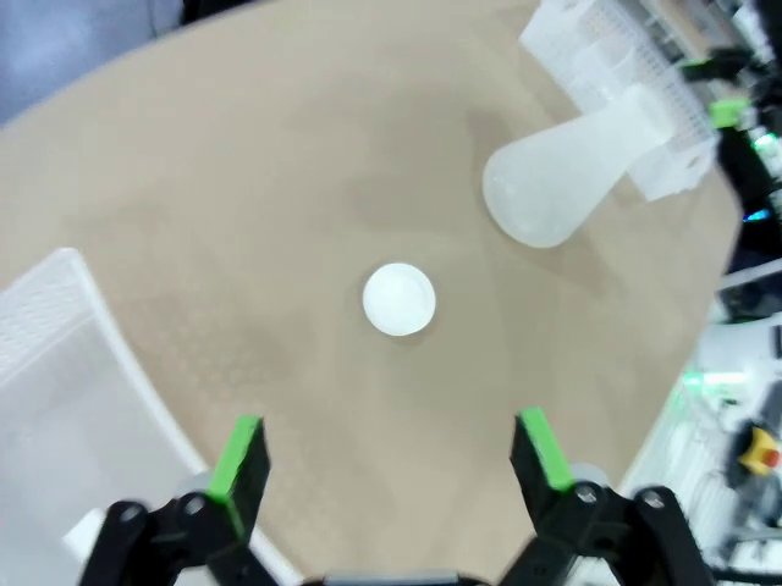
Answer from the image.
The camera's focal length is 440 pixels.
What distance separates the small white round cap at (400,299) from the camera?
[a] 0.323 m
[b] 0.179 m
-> a
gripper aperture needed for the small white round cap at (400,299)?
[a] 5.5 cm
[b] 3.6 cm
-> a
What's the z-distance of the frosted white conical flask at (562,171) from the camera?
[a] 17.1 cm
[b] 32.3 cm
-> b
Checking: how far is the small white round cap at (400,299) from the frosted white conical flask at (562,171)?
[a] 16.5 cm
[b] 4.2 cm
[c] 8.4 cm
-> a
